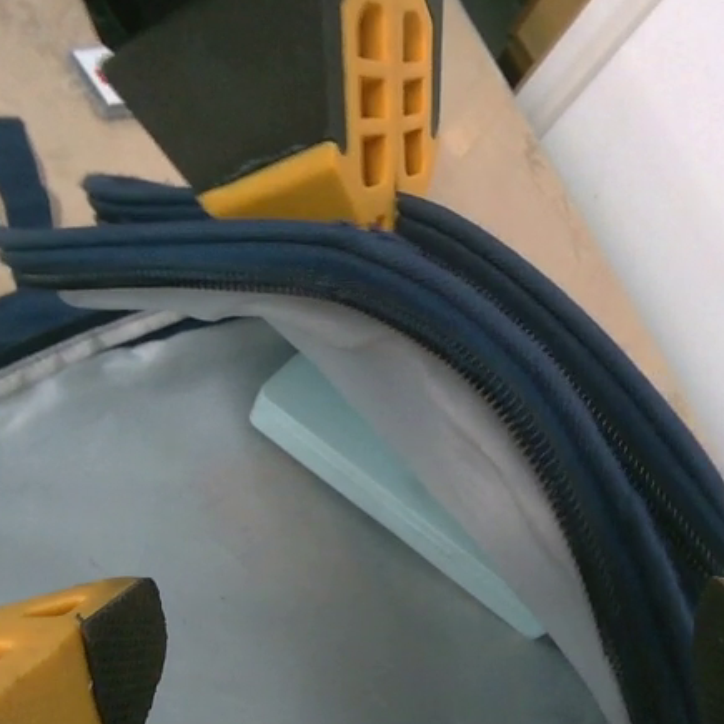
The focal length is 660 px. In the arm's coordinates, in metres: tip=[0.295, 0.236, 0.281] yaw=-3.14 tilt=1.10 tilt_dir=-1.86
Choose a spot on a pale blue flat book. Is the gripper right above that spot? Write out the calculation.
Pale blue flat book: at (378, 476)
Where the gripper would land: (149, 712)
Gap right in the image ≈ 0.081 m
Gap up in the image ≈ 0.106 m
Image right, in the arm's axes = (cos(yaw), sin(yaw)) = (cos(-3.14), sin(-3.14)) = (-1.000, -0.002)
Image up, in the arm's axes = (-sin(yaw), cos(yaw)) = (0.002, -1.000)
Move = gap right * image right + gap up * image up = 0.081 * (-1.000, -0.002) + 0.106 * (0.002, -1.000) = (-0.081, -0.106) m
Target = tip + move = (0.295, 0.236) + (-0.081, -0.106) = (0.214, 0.130) m
Length of the move = sqrt((-0.081)^2 + (-0.106)^2) = 0.133 m
Lined up (within 0.02 m)? 0.133 >= 0.02, so no
